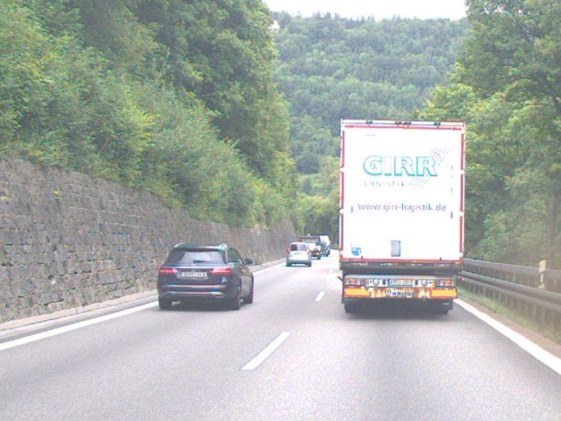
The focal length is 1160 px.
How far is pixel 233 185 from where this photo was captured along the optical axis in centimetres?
6545

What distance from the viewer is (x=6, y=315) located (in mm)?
21167

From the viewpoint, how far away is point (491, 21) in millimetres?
42133

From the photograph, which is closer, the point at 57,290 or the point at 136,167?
the point at 57,290

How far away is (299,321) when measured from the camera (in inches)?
907

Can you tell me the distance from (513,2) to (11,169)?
76.2 feet

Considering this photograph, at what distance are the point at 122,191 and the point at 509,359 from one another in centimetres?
2065

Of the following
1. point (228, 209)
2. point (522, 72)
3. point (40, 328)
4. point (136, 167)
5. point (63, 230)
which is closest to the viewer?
point (40, 328)

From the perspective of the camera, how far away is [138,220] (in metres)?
35.6

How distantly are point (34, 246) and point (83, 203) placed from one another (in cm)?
517

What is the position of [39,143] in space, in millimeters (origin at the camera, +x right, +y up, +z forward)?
(-5324, 1410, 26758)

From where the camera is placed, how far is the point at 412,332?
20.2 m

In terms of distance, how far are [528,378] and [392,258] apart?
32.7 ft

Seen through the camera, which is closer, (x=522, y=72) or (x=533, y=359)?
(x=533, y=359)

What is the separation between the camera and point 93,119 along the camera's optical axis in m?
31.4

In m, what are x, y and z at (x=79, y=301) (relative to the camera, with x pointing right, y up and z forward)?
(-4.42, -1.92, 26.43)

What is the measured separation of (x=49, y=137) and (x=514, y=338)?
1258 cm

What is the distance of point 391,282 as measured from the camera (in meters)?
23.2

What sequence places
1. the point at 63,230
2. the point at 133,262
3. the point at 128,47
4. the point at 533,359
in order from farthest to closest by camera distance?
the point at 128,47 → the point at 133,262 → the point at 63,230 → the point at 533,359

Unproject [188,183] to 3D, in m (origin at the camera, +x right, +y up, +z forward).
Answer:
(-3.73, 1.05, 48.50)

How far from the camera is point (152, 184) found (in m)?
39.9

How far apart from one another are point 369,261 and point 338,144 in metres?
2.28

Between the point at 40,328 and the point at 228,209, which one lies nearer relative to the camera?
the point at 40,328
